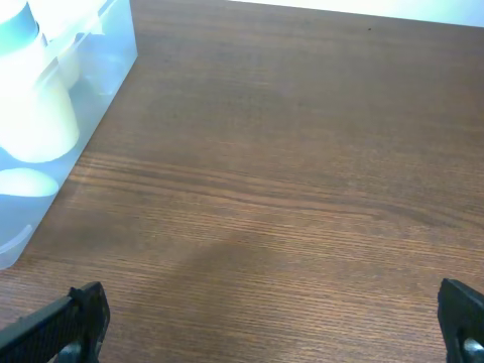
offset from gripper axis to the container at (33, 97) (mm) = left 158 / up 31
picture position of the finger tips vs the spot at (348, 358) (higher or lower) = higher
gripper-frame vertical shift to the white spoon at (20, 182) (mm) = down 21
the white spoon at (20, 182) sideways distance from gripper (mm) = left 167
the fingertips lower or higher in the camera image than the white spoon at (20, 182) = lower
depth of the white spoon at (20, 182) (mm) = 220
